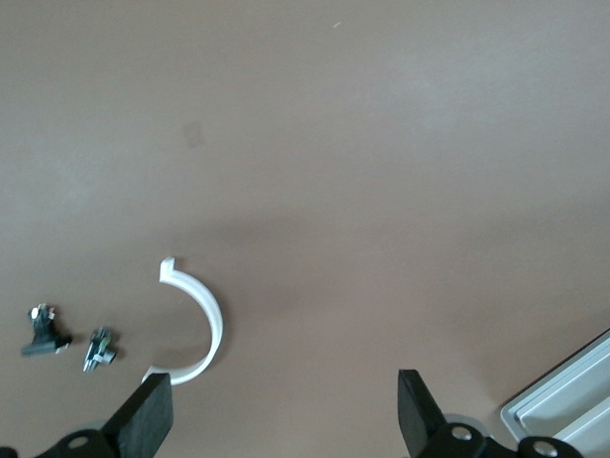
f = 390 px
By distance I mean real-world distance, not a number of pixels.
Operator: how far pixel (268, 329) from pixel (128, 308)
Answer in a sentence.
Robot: I'd say 19.7 cm.
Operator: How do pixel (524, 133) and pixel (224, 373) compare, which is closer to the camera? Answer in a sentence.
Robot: The nearer one is pixel (524, 133).
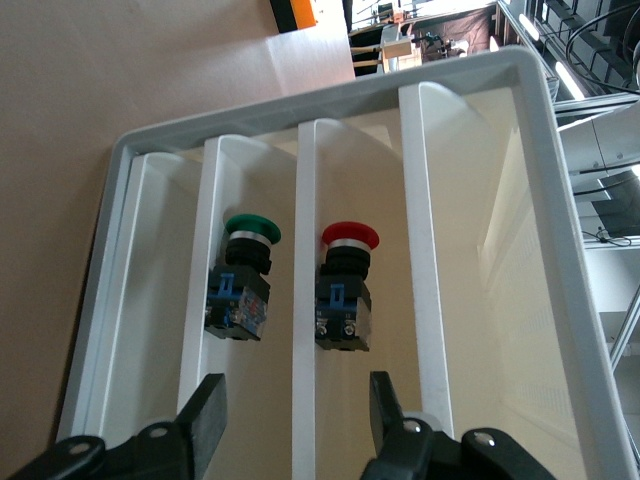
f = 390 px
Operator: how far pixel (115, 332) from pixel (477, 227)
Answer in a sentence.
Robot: I'd say 34.8 cm.
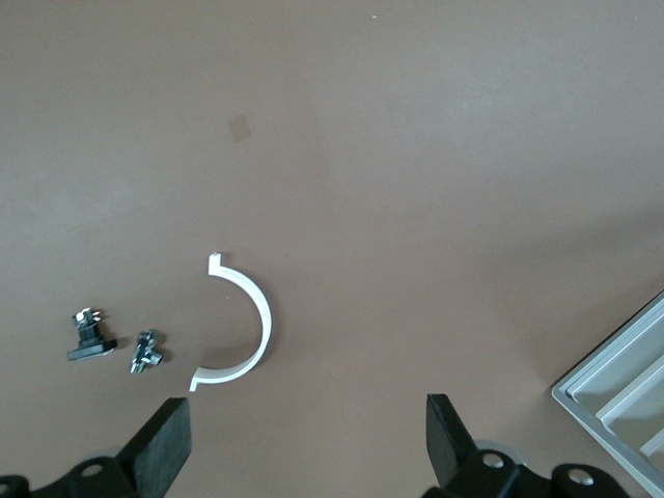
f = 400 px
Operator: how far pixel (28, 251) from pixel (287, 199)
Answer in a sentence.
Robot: I'd say 35.8 cm.
